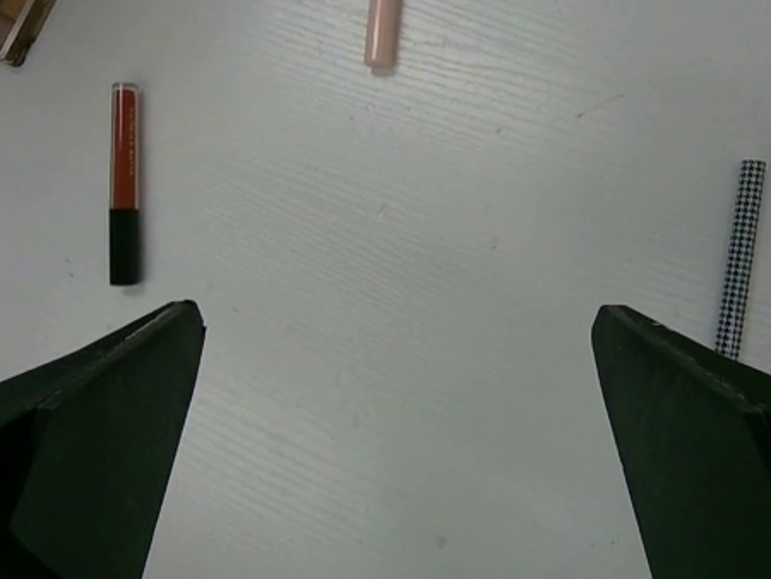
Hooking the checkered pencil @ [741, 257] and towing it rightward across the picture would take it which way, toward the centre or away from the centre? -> away from the centre
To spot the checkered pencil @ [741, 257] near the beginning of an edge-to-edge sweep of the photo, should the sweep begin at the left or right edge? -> right
